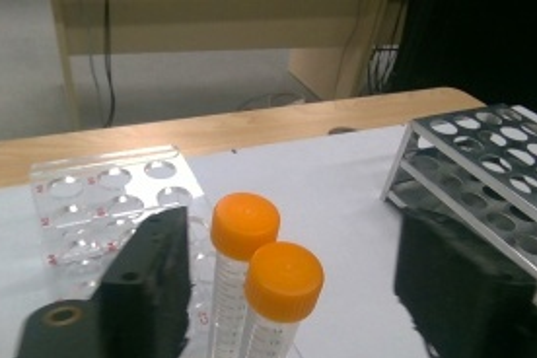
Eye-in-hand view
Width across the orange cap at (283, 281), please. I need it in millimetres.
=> roughly 19mm
